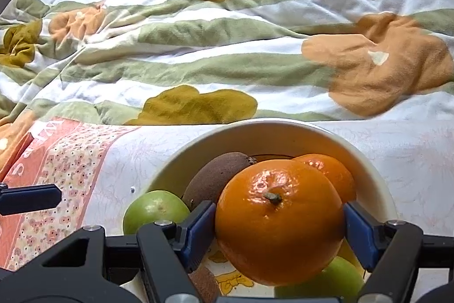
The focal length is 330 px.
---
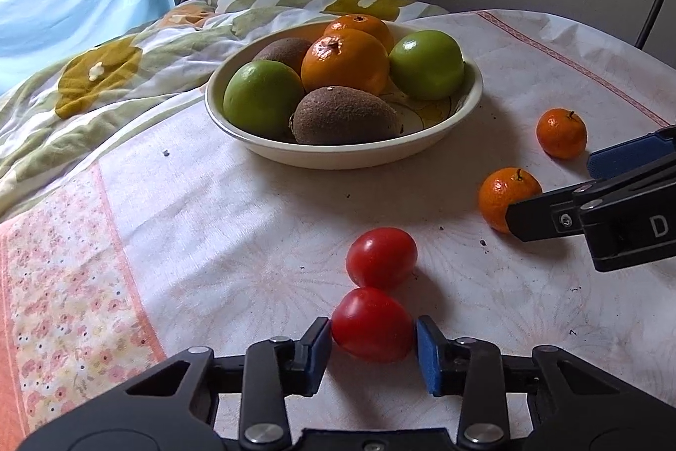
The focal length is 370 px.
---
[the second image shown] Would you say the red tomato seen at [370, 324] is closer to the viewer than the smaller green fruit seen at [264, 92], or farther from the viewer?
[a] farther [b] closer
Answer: b
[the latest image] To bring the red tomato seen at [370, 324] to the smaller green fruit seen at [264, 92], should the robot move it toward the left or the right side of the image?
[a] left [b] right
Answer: a
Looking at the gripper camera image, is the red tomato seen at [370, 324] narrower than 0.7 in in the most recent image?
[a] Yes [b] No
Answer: b
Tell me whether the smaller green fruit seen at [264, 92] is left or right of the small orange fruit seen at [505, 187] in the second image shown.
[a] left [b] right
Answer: a
